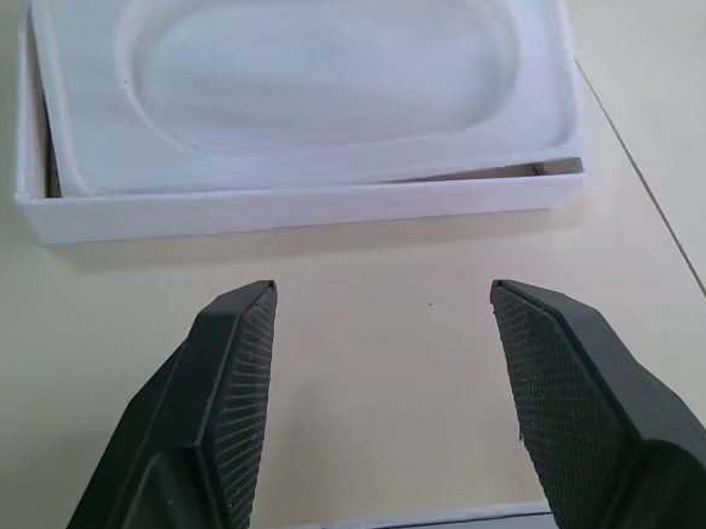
For point 684,445 versus point 203,18, closer to the camera is point 684,445.
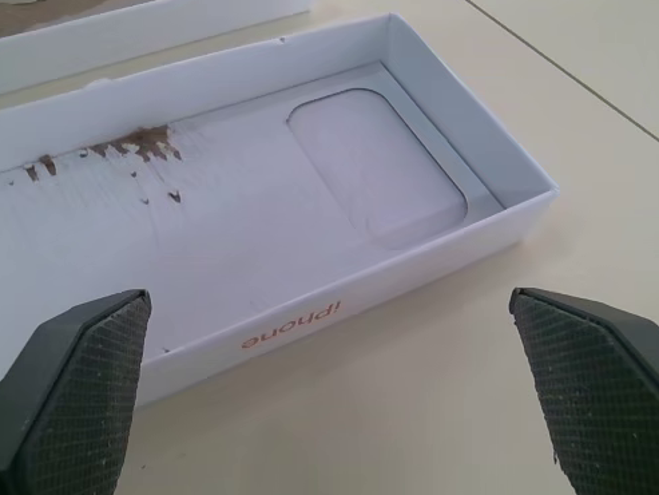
For point 437,95 versus point 461,249, closer to the camera is point 461,249.
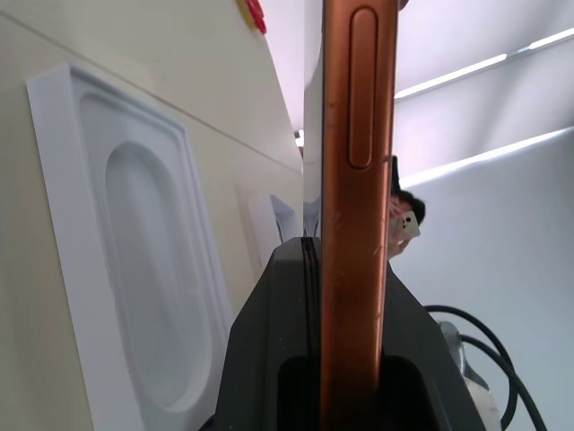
For point 58,74 versus point 81,348, closer to the camera is point 81,348.
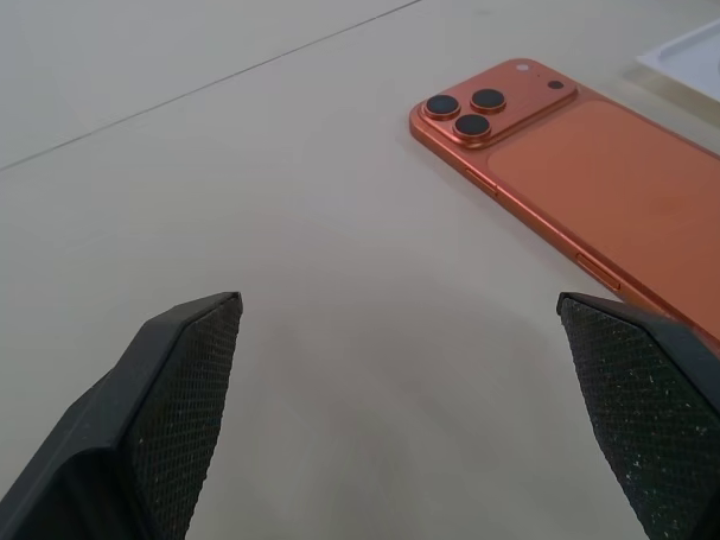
For point 201,450 versus point 596,275, closer to the camera is point 201,450.
